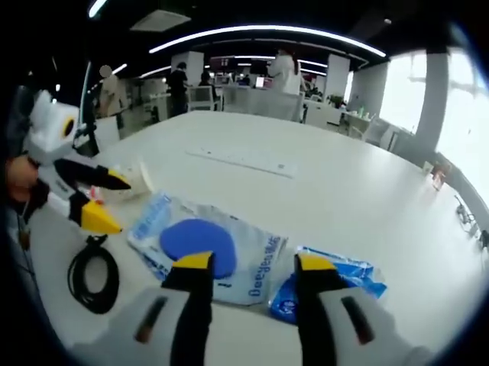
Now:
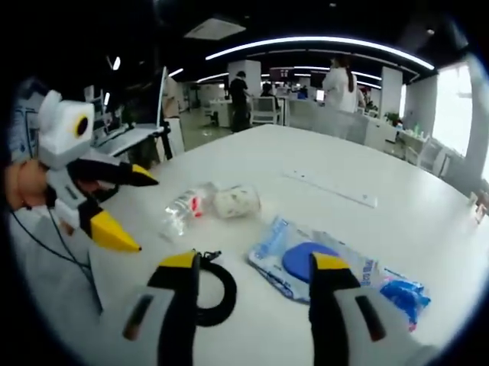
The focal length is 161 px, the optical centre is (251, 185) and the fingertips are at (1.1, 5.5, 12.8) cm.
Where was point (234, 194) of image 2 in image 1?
[122, 173]
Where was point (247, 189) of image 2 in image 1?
[132, 166]
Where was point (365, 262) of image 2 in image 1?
[269, 240]
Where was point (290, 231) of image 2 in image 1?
[172, 207]
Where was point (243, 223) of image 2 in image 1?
[134, 204]
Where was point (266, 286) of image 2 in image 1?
[142, 269]
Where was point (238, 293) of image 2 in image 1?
[119, 278]
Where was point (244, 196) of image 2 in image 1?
[130, 174]
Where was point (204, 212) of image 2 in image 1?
[103, 197]
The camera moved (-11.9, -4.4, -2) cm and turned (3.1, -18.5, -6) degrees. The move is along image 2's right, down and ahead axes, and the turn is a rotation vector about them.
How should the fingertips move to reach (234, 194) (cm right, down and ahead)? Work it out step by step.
In image 1: (122, 173)
Lens distortion: too large to triangulate
Estimated depth ≈ 30.7 cm
Right of the camera ≈ -3.1 cm
Down from the camera ≈ 1.9 cm
Offset = (right, down, depth) - fingertips = (-3.1, 1.9, 30.7) - (1.1, 5.5, 12.8) = (-4.2, -3.6, 17.9) cm
If I closed now, would that point be between the fingertips? no
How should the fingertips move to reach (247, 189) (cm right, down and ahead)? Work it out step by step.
In image 1: (132, 166)
Lens distortion: too large to triangulate
Estimated depth ≈ 31.2 cm
Right of the camera = (x - centre x) * depth / focal length = (247 - 251) * 31.2 / 161 = -0.8 cm
Down from the camera = (y - centre y) * depth / focal length = (189 - 185) * 31.2 / 161 = 0.8 cm
Offset = (right, down, depth) - fingertips = (-0.8, 0.8, 31.2) - (1.1, 5.5, 12.8) = (-1.9, -4.7, 18.4) cm
If I closed now, would that point be between the fingertips? no
